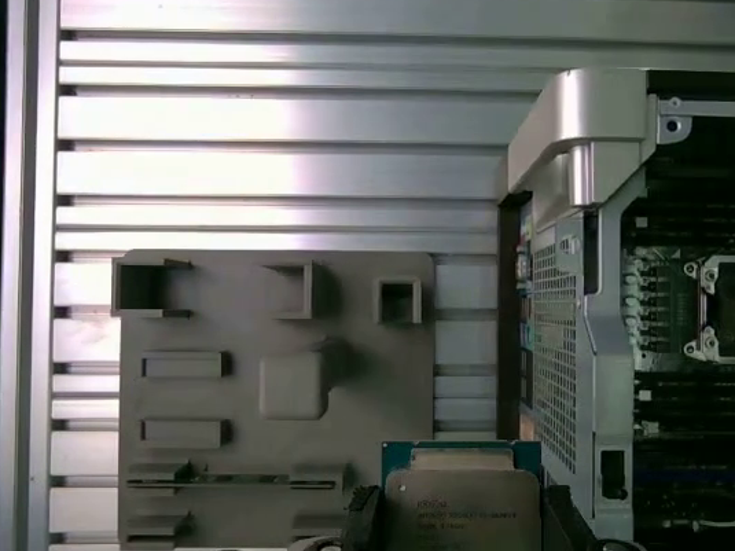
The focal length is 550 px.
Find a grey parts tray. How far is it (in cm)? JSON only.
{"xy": [272, 366], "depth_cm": 24.2}
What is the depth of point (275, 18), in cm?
38.8
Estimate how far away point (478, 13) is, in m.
0.392
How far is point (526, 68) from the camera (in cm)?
39.2
